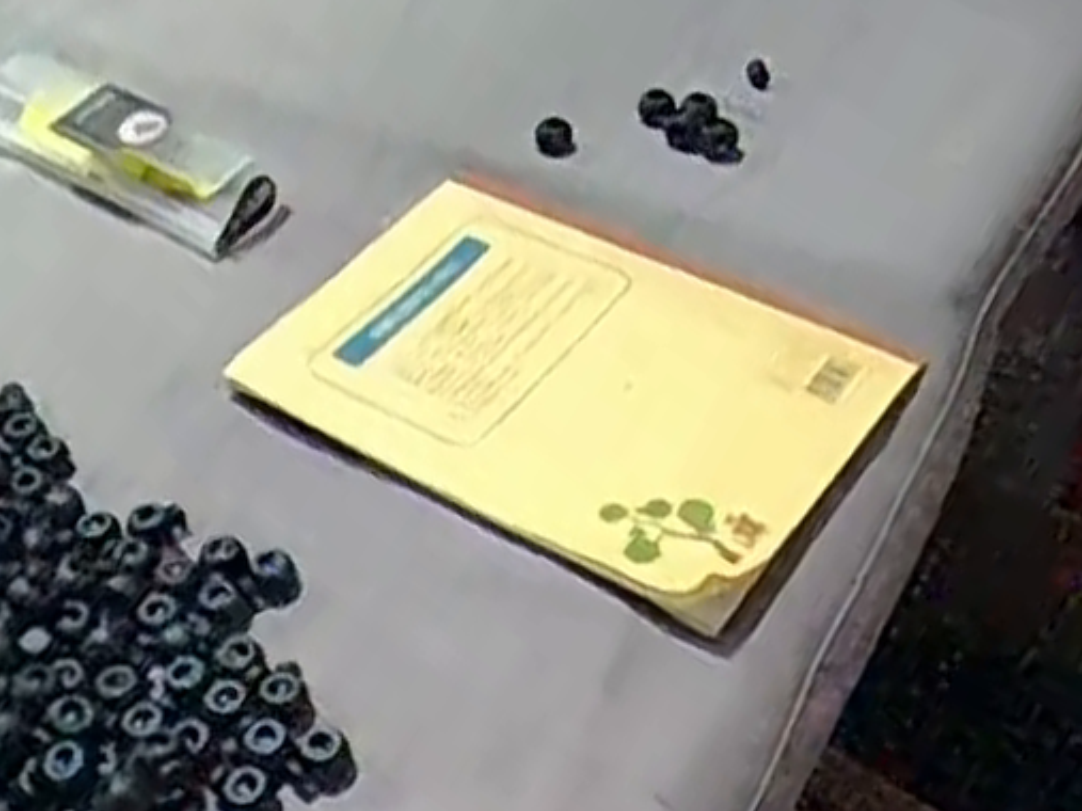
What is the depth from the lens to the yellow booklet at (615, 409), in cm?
53.1
